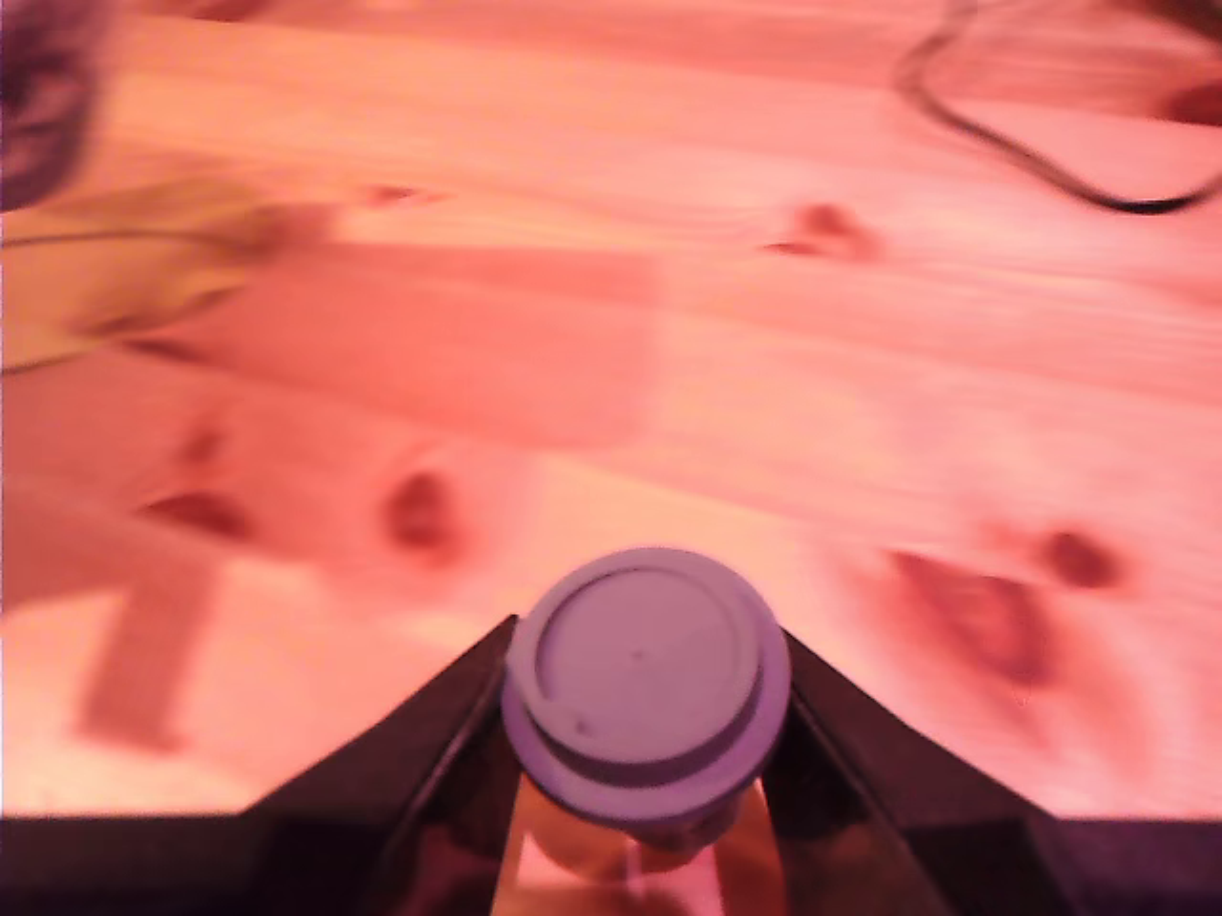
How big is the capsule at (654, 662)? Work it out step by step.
True size: about 3.4 cm
Edge pixels: (593, 820), (697, 554)
Apparent size = sqrt((697 - 593)^2 + (820 - 554)^2) = 286 px
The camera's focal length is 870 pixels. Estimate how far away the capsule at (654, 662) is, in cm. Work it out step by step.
Distance from the camera = focal length * true size / apparent size = 870 * 3.4 / 286 = 10.3 cm
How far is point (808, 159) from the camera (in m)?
0.297
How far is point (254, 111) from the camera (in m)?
0.354
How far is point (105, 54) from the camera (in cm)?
39.9
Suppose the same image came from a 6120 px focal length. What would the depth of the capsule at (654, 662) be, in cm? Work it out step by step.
Distance from the camera = focal length * true size / apparent size = 6120 * 3.4 / 286 = 72.8 cm
